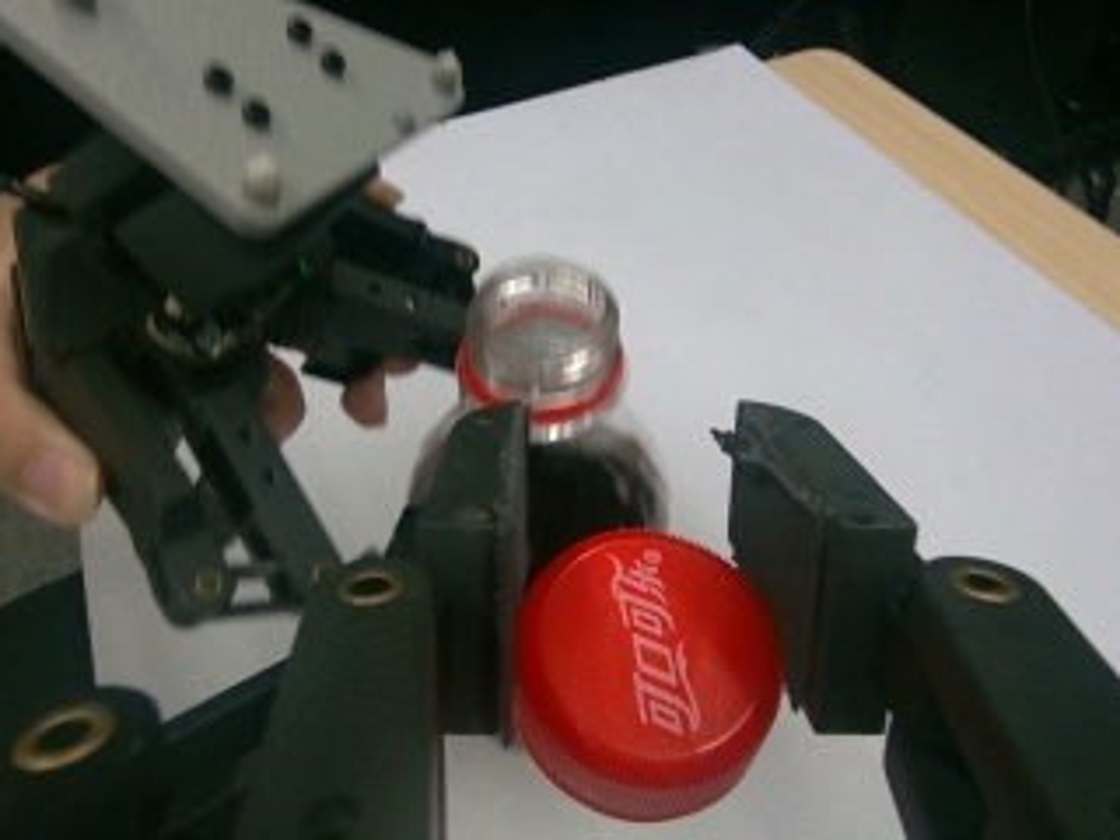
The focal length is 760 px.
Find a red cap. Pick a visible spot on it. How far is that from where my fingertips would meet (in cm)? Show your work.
Where the fingertips would meet: pixel (622, 463), depth ≈ 11.2 cm
Red cap: pixel (649, 677), depth ≈ 7.9 cm
Forward = object depth − fingertip depth = 7.9 − 11.2 = -3.3 cm
Right of the fingertips ≈ 0.0 cm
Down from the fingertips ≈ 2.0 cm
Distance = √(forward² + right² + down²) = √((-3.3)² + 0.0² + 2.0²) = 3.9 cm
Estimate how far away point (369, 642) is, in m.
0.061
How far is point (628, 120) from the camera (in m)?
0.519
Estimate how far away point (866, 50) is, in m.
1.504
